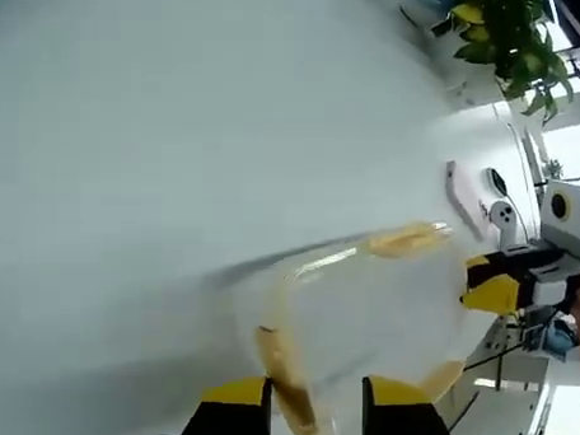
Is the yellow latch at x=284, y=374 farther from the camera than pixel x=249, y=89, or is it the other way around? Pixel x=249, y=89.
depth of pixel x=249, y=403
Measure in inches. 3.0 inches.
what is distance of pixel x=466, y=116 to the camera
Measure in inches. 19.3 inches.
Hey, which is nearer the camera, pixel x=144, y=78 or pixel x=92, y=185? Pixel x=92, y=185.
